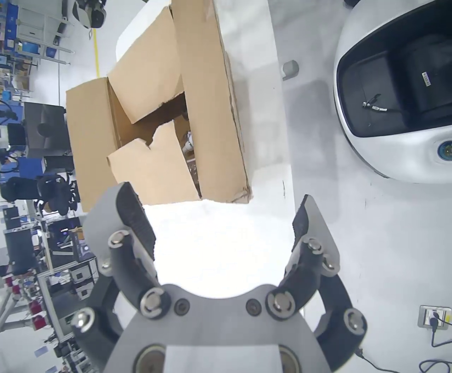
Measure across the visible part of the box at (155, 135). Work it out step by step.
Actual size ≈ 30.7 cm
Edge pixels: (140, 36), (166, 203)
Size in the image = √((166 - 140)² + (203 - 36)²) = 169 px
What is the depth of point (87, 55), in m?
2.332
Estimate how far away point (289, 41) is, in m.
0.820
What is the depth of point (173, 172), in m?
0.270
